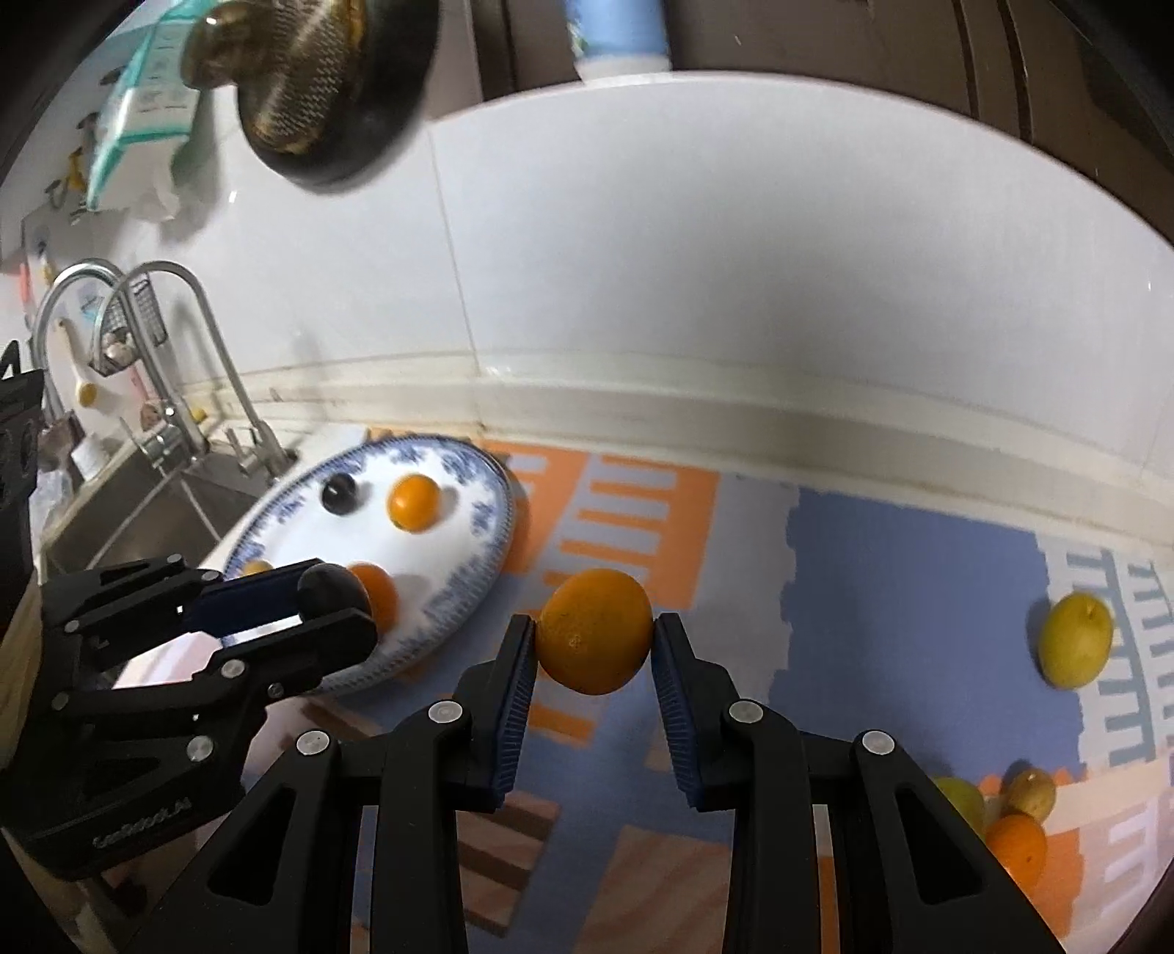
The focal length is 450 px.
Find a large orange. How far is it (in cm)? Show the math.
Location: (596, 621)
Edges: (594, 569), (594, 694)
Size in pixels = 694 - 569 = 125 px
Real size ≈ 3.2 cm
Distance from the camera = focal length · real size / size in pixels = 450 · 3.2 / 125 = 11.5 cm
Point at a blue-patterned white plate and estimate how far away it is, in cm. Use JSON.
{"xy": [446, 568], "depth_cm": 23.3}
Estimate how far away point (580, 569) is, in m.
0.234
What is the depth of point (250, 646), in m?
0.091
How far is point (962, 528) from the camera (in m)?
0.215
